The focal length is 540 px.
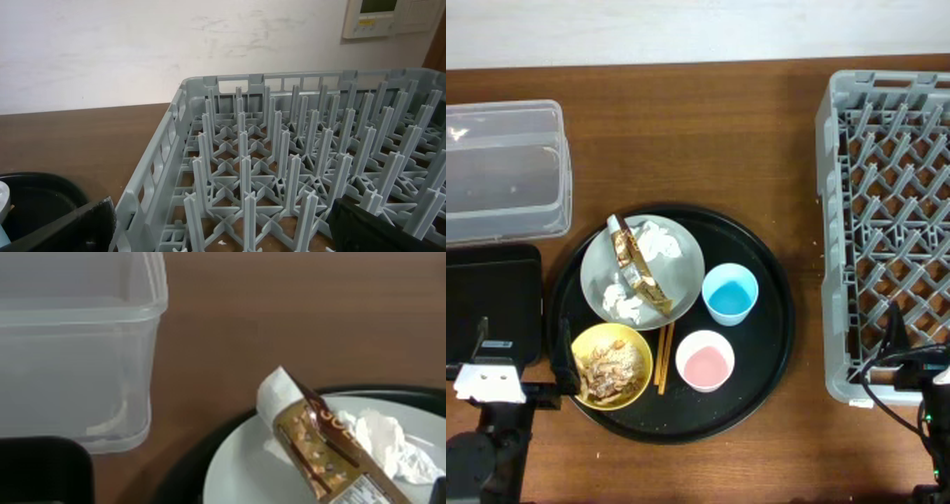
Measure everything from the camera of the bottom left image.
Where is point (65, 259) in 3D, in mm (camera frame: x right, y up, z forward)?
(-135, 101, 445)

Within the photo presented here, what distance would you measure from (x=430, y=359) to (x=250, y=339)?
15.1 cm

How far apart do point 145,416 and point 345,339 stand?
218mm

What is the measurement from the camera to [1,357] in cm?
29.1

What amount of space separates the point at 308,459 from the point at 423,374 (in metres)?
0.200

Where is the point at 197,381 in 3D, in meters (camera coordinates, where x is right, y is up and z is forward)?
(-0.021, -0.002, 0.416)

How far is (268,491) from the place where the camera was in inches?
12.73

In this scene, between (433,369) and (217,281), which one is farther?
(217,281)

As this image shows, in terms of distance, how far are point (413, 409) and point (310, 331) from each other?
152 millimetres

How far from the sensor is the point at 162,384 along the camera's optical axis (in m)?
0.408

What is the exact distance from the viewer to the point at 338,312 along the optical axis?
1.724ft

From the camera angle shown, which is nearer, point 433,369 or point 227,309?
point 433,369

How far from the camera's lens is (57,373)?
1.013 feet

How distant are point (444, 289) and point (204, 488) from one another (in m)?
0.398

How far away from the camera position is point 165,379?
0.414 metres

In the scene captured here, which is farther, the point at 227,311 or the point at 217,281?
the point at 217,281

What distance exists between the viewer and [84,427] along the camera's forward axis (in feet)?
1.106

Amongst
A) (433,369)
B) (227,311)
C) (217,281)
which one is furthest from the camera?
(217,281)

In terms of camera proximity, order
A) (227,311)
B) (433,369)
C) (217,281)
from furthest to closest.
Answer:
(217,281) > (227,311) > (433,369)

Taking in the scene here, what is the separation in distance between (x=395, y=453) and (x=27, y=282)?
0.321 meters

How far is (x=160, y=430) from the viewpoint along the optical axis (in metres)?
0.368

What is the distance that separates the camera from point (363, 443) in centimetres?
32.9

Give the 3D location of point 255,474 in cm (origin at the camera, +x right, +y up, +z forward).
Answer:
(1.8, -5.5, 32.7)
